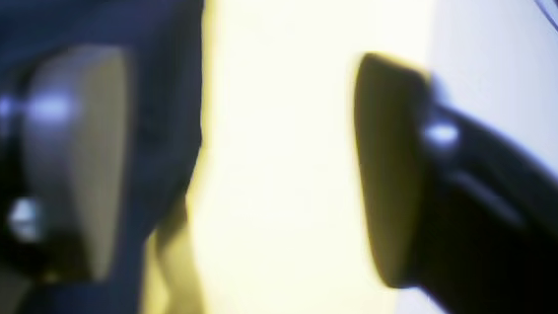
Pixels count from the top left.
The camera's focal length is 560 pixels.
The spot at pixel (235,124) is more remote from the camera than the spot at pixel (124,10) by 4.6 cm.
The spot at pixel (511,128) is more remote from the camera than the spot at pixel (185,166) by 22.9 cm.
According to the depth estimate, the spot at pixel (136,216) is 22.9 cm from the camera.
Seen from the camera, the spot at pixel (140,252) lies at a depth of 22.7 cm.
